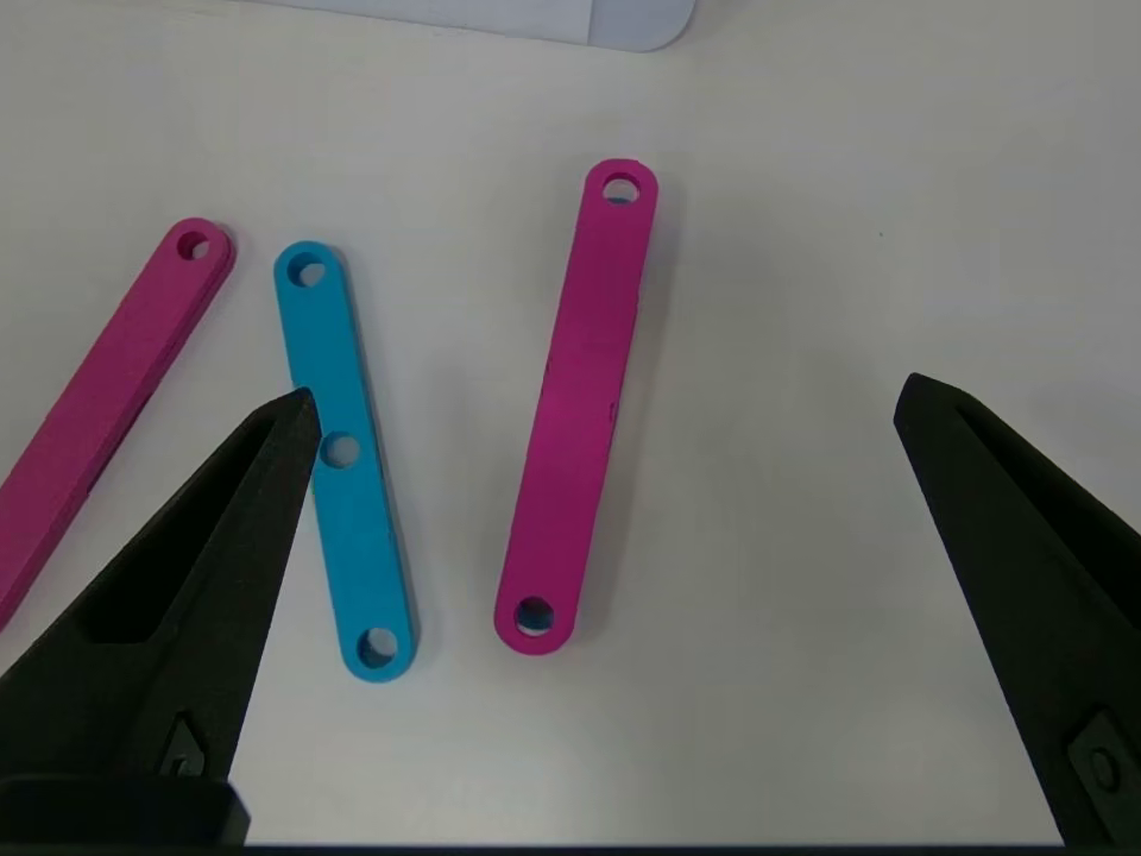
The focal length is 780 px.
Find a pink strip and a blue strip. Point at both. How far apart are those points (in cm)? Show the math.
Pink strip: pixel (27, 515), depth ≈ 19.7 cm
Blue strip: pixel (360, 548), depth ≈ 19.3 cm
Offset across the image ≈ 8.7 cm
Depth offset = 19.7 - 19.3 = 0.4 cm
Distance = sqrt(offset across the image^2 + depth offset^2) = sqrt(8.7^2 + 0.4^2) = 8.7 cm
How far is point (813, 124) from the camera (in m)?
0.216
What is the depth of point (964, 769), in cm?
18.4
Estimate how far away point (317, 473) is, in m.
0.197
